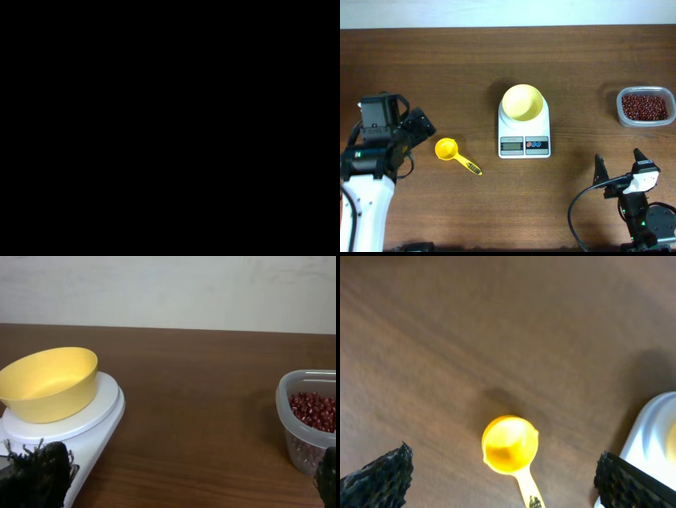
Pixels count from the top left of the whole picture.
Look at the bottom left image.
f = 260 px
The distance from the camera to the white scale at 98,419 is 317 mm.
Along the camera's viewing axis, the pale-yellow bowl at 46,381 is 367 mm out.
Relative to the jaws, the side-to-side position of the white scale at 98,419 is 120 mm left.
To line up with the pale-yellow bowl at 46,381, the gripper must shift left.
